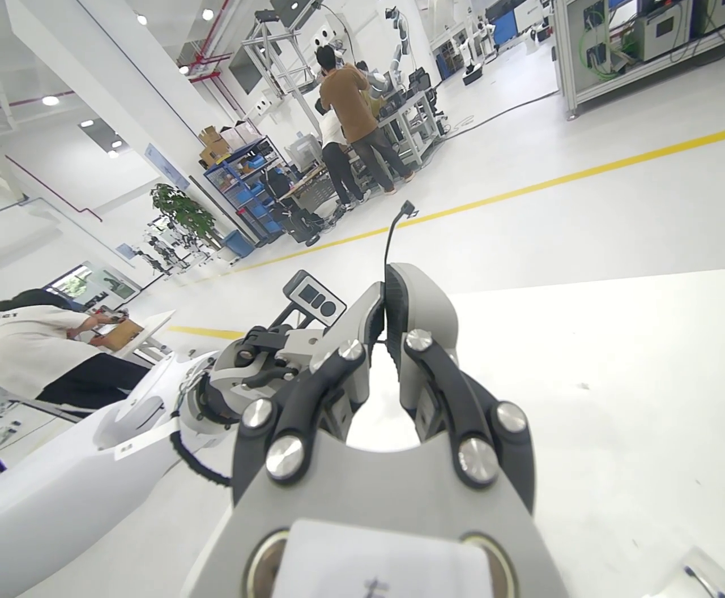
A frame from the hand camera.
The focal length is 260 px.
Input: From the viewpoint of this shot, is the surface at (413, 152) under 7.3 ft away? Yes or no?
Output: No
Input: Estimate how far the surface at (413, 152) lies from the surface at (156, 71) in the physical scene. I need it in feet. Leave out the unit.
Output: 13.1
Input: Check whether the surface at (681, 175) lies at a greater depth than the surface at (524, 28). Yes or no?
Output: No
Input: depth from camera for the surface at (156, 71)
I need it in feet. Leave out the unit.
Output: 12.2
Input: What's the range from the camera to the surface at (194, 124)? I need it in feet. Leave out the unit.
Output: 13.3
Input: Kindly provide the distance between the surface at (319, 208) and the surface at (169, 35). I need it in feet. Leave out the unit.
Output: 14.3
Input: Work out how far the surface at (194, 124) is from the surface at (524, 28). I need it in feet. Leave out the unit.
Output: 20.4
